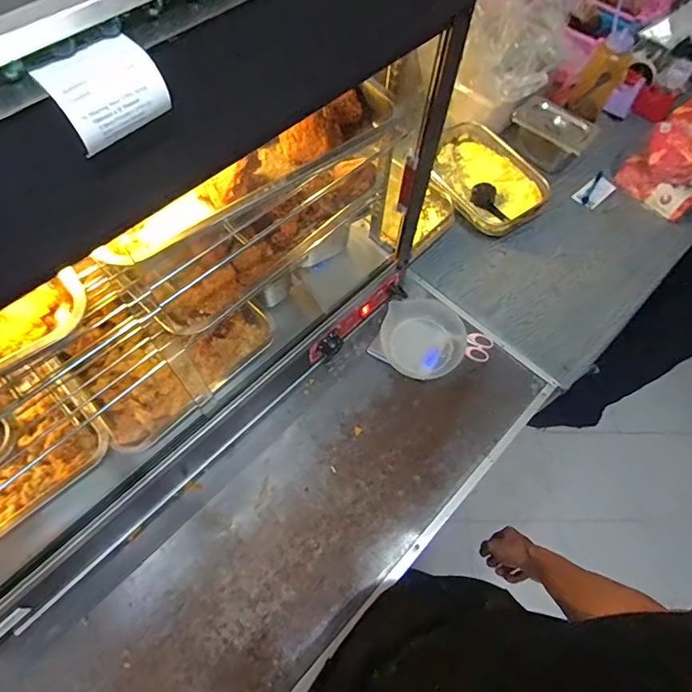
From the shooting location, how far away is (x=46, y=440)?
2.103 ft

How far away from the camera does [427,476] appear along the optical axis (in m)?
0.80

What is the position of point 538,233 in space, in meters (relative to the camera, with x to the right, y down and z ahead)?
(0.426, -0.248, 1.029)

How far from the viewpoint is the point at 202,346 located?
712mm

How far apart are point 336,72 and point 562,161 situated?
834 millimetres

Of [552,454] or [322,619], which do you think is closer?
[322,619]

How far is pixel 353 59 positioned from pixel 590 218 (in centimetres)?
87.6

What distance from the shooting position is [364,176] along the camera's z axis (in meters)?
0.68

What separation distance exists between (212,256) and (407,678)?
53.4cm

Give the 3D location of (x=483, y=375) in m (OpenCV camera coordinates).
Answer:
(0.257, 0.055, 0.872)

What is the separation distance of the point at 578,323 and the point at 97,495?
0.92 metres

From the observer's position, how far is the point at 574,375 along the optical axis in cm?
89.9

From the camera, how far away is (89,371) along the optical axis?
0.69m

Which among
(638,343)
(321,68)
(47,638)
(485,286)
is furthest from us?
(638,343)

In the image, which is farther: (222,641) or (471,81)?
(471,81)

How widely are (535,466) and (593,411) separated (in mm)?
268

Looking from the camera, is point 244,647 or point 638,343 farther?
point 638,343

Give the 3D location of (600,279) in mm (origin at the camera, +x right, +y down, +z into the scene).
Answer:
(549, -144, 1005)

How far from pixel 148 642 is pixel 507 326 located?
0.81 meters

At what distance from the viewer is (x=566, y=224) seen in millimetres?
1041

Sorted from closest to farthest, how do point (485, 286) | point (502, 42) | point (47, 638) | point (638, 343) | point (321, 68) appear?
point (321, 68)
point (47, 638)
point (485, 286)
point (502, 42)
point (638, 343)

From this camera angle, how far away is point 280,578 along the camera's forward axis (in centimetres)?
71.4

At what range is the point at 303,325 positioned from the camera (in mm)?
852
